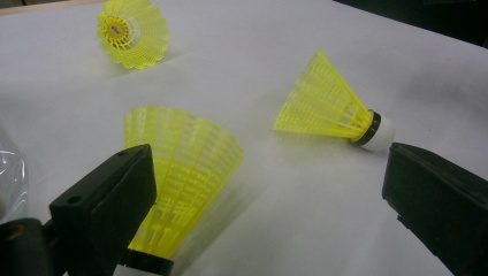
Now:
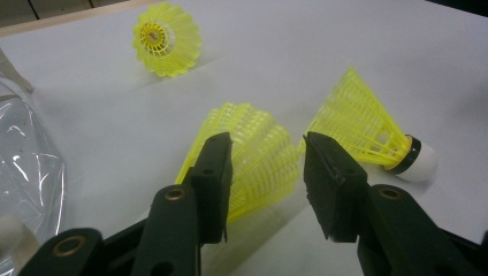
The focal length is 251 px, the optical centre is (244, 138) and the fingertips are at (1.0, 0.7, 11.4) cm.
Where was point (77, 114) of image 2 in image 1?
[37, 108]
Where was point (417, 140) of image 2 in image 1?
[377, 114]
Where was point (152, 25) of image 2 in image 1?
[115, 18]
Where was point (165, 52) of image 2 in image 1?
[129, 46]
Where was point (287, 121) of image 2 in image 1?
[258, 108]
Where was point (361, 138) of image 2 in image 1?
[332, 111]
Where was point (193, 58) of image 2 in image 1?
[161, 51]
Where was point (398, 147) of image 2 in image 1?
[363, 120]
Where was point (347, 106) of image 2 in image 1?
[319, 81]
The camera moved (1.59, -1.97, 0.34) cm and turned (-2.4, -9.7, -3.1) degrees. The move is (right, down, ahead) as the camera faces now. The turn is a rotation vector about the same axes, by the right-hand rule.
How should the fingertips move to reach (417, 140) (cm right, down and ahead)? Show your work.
Same point in image 1: (377, 114)
Lens distortion: small
Corrected for the turn = (377, 114) rotated by (2.4, 9.7, 3.1) degrees = (440, 109)
Disparity in y = 109 − 140 = -31 px
Pixels from centre = 109 − 138 = -29 px
Depth = (focal length × move down − pixels from centre × move ahead) / disparity = (251 × (-1.97) − (-29) × 0.34) / (-31) = (-494.47 − (-9.86)) / (-31) = -484.61 / (-31) = 15.6 cm
Right of the camera ≈ 10.9 cm
Down from the camera ≈ 0.2 cm
From the fingertips = (right, down, depth) − fingertips = (10.9, 0.2, 15.6) − (1.0, 0.7, 11.4) = (9.9, -0.5, 4.2) cm
Between the fingers? no
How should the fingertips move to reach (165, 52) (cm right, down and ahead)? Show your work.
Same point in image 1: (129, 46)
Lens distortion: small
Corrected for the turn = (129, 46) rotated by (2.4, 9.7, 3.1) degrees = (181, 35)
Disparity in y = 35 − 52 = -17 px
Pixels from centre = 35 − 138 = -103 px
Depth = (focal length × move down − pixels from centre × move ahead) / disparity = (251 × (-1.97) − (-103) × 0.34) / (-17) = (-494.47 − (-35.02)) / (-17) = -459.45 / (-17) = 27.0 cm
Right of the camera = (x − centre x) × depth / focal length = (165 − 244) × 27.0 / 251 = -8.5 cm
Down from the camera = (y − centre y) × depth / focal length = (52 − 138) × 27.0 / 251 = -9.3 cm
From the fingertips = (right, down, depth) − fingertips = (-8.5, -9.3, 27.0) − (1.0, 0.7, 11.4) = (-9.5, -10.0, 15.6) cm
Between the fingers? no
